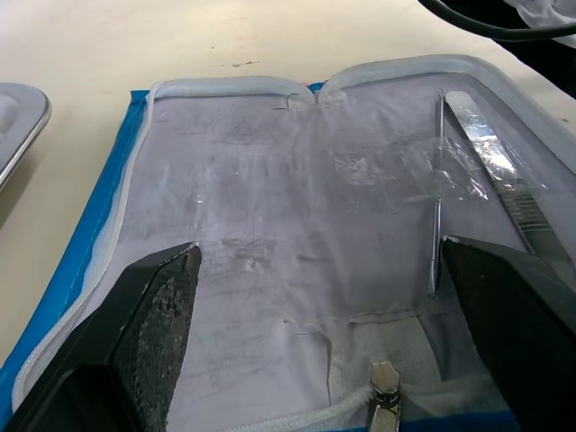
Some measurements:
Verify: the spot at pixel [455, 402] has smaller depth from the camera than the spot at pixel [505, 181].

yes

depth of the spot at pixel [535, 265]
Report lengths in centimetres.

7.0cm

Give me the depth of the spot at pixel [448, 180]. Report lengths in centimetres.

12.4cm

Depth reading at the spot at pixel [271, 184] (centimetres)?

13.1cm

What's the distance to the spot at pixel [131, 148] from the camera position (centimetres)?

15.1cm

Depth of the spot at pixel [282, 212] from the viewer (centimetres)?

12.0cm

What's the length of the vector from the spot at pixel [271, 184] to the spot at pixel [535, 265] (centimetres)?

8.5cm

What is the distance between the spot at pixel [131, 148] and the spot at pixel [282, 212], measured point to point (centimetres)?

7.7cm

